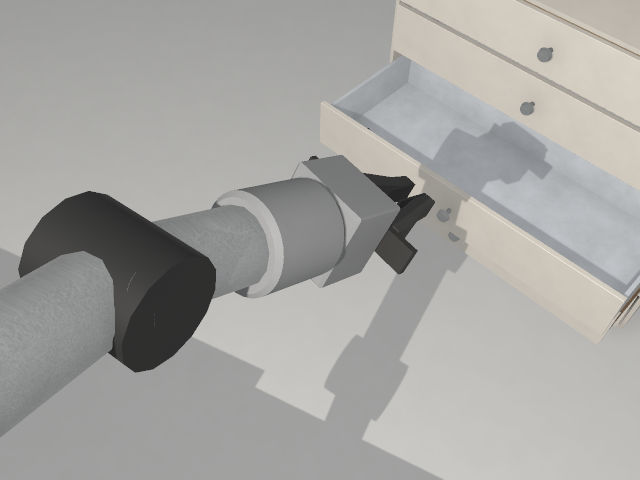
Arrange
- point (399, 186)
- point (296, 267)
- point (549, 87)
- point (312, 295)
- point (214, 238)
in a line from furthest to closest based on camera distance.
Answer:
1. point (312, 295)
2. point (549, 87)
3. point (399, 186)
4. point (296, 267)
5. point (214, 238)

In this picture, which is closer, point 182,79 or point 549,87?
point 549,87

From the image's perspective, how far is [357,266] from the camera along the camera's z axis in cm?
40.4

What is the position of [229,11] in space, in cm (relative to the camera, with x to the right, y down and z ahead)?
(-31.6, -79.8, 234.5)

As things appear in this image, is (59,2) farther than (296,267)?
Yes

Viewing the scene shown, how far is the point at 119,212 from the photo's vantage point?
0.930 ft

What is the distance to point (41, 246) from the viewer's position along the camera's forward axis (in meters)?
0.27

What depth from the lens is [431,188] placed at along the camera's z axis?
1.36m

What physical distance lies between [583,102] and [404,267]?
1.03m

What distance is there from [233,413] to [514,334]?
2.199ft

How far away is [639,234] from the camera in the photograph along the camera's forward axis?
140.3 cm

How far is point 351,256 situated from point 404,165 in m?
1.02

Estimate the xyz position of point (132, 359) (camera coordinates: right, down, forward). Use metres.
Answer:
(-0.075, 0.048, 0.270)

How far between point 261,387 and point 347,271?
113.6 cm

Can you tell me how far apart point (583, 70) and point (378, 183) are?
0.95 m

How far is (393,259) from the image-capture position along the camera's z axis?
0.40m

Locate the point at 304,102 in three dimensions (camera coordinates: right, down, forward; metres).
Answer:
(-0.047, -0.421, 2.058)

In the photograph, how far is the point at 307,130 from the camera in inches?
78.06

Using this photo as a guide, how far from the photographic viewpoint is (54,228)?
0.894ft

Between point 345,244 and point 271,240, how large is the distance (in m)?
0.06

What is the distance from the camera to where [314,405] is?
4.783 ft

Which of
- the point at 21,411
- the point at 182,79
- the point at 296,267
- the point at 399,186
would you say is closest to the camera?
the point at 21,411
